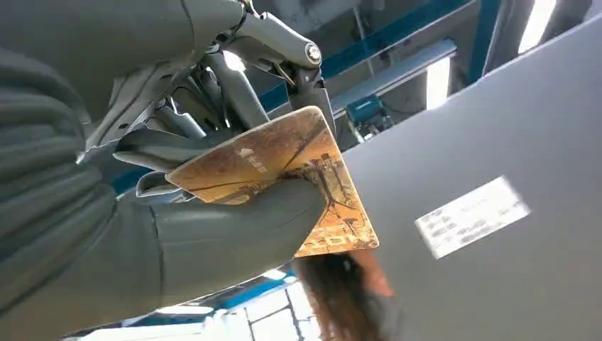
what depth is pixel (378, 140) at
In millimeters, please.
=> 230 mm.
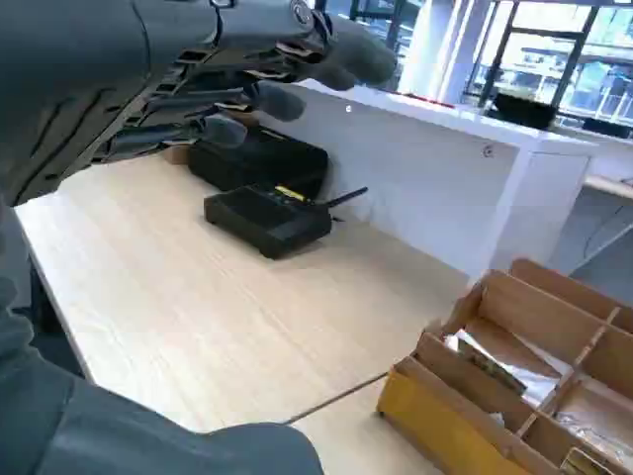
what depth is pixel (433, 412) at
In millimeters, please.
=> 336 mm.
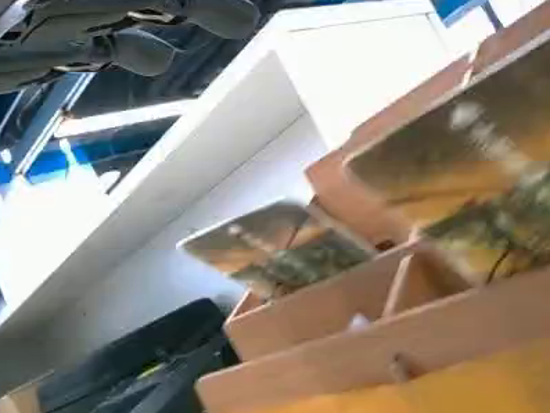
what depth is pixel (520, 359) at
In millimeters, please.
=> 125 mm.
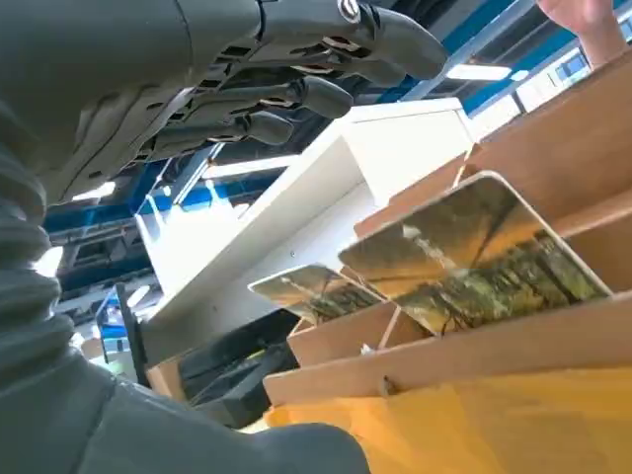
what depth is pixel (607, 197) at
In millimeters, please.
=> 185 mm.
